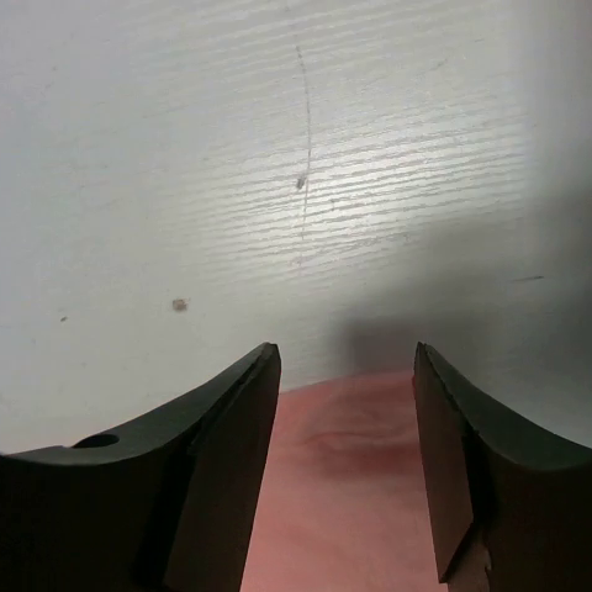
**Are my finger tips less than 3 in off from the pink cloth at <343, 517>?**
No.

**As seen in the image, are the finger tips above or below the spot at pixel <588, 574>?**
Above.

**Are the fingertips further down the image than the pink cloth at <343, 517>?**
No.

